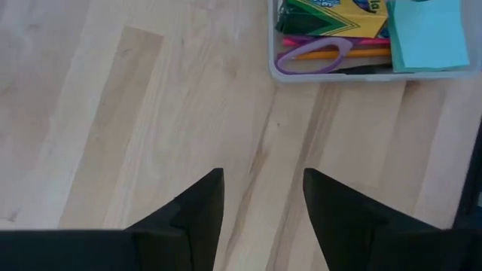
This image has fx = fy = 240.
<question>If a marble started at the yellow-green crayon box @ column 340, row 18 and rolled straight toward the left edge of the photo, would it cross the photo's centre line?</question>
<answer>yes</answer>
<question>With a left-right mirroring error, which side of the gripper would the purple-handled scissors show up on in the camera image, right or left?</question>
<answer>left</answer>
